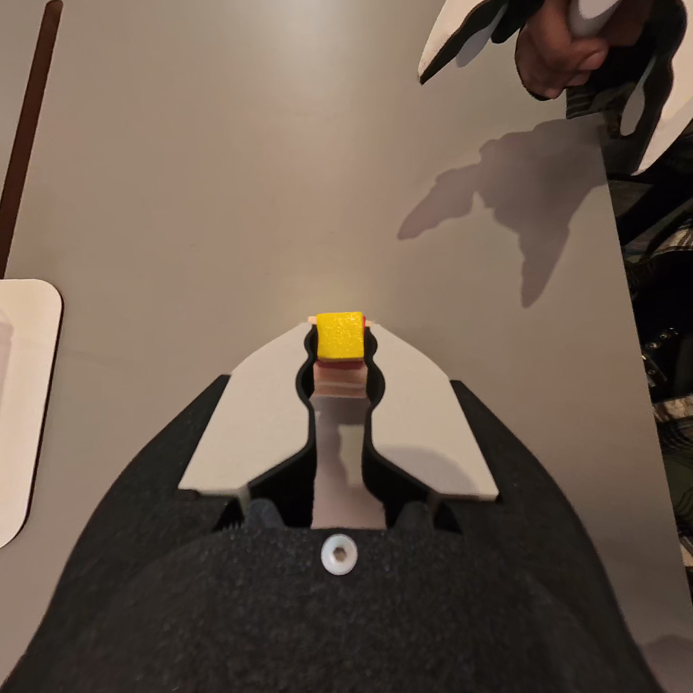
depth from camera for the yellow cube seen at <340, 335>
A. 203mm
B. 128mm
B. 128mm
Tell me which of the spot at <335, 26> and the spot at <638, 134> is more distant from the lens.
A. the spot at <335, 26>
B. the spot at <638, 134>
A. the spot at <335, 26>
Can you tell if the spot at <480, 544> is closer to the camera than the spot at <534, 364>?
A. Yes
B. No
A. Yes
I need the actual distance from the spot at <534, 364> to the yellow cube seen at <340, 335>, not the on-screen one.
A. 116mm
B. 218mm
B. 218mm
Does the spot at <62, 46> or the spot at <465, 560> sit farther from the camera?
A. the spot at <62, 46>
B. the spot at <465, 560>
A. the spot at <62, 46>
